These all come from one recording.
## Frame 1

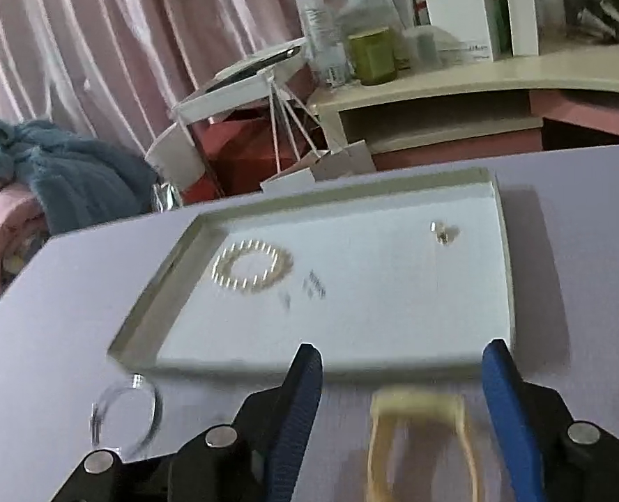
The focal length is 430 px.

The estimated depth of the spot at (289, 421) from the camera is 90 millimetres.
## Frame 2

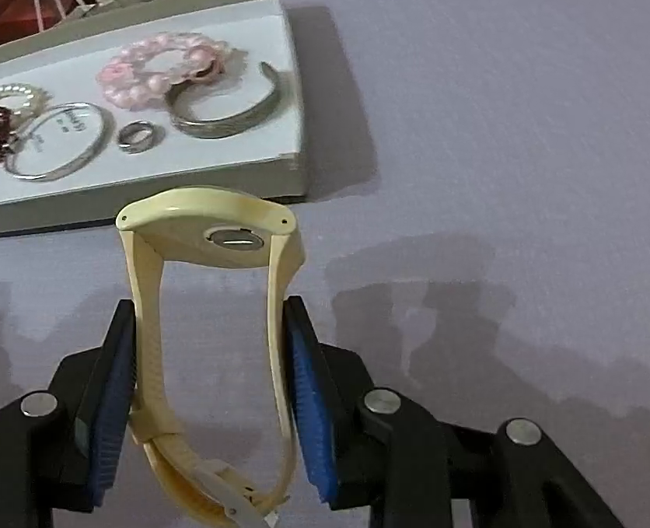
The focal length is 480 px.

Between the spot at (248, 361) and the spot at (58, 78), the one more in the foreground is the spot at (248, 361).
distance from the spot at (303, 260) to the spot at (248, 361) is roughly 61 millimetres
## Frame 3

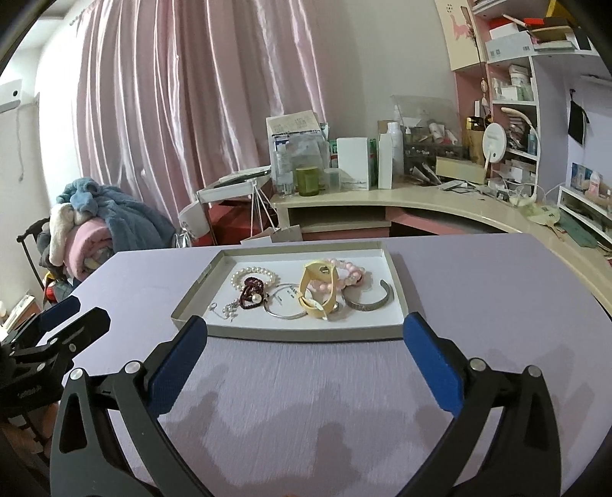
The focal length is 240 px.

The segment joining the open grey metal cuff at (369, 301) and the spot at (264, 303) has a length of 143 millimetres.
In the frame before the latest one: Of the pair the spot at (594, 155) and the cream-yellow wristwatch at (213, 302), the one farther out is the spot at (594, 155).
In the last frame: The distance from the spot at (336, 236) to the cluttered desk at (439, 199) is 378 millimetres.
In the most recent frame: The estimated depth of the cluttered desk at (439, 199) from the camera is 669 millimetres.
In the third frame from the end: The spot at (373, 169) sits 749 millimetres from the camera.
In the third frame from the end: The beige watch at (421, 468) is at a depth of 190 millimetres.
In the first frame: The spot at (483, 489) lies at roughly 166 millimetres from the camera.
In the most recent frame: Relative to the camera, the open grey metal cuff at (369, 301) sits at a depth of 300 millimetres.
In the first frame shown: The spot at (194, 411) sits 275 millimetres from the camera.
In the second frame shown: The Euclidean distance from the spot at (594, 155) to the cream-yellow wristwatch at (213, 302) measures 195 millimetres.
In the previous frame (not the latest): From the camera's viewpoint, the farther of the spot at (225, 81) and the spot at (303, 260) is the spot at (225, 81).
